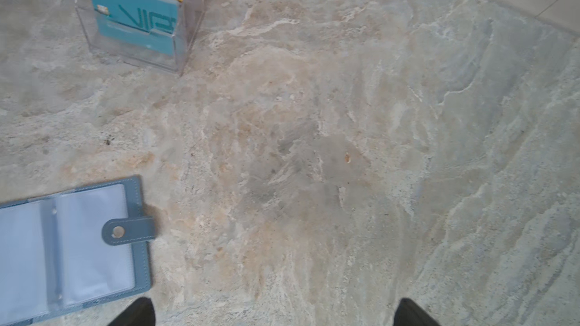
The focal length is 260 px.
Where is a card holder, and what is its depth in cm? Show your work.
Pixel: (43, 263)
Edges: (35, 198), (62, 314)
Size in the image = sqrt((62 - 35)**2 + (314 - 198)**2) = 119 px
True size ~ 10.3 cm
Depth = focal length * true size / size in the image = 260 * 10.3 / 119 = 22.5 cm
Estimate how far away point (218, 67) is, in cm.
31.8
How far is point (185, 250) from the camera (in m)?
0.263
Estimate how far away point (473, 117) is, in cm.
34.0
